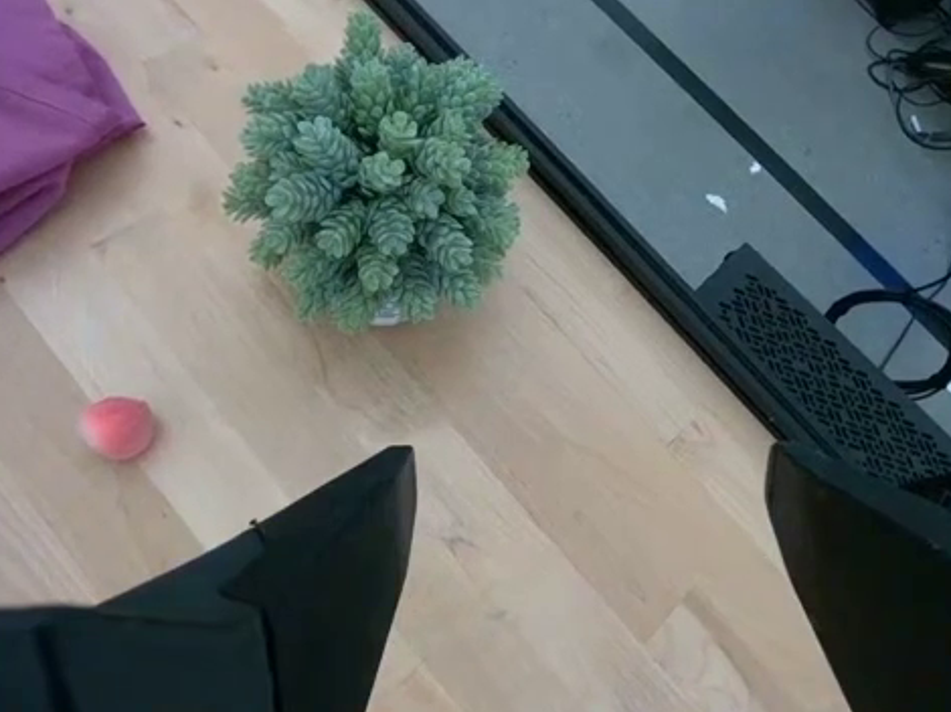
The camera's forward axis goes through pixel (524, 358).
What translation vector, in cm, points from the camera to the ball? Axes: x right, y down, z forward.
(-21.1, 3.3, 33.4)
